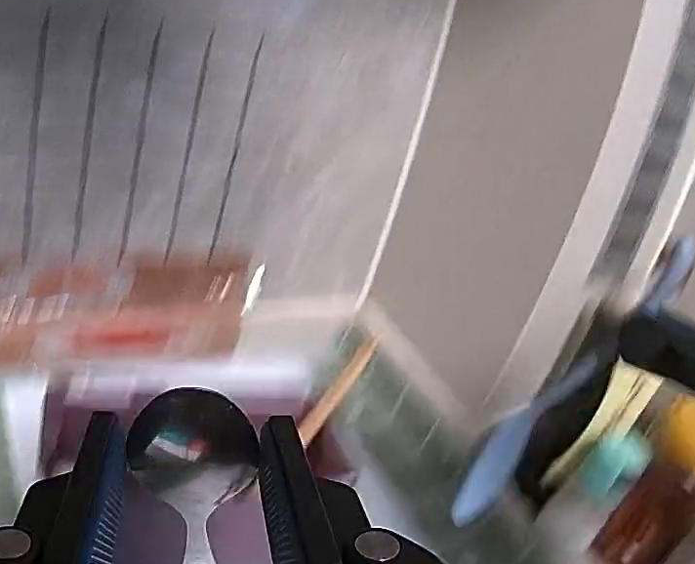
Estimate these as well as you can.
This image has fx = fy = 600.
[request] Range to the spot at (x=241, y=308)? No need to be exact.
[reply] 56 cm
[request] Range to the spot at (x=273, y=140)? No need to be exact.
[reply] 49 cm
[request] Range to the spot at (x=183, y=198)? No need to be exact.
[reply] 47 cm
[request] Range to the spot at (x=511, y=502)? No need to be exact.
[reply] 54 cm
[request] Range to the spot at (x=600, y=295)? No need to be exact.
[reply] 51 cm
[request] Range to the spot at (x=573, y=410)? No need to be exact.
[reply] 51 cm
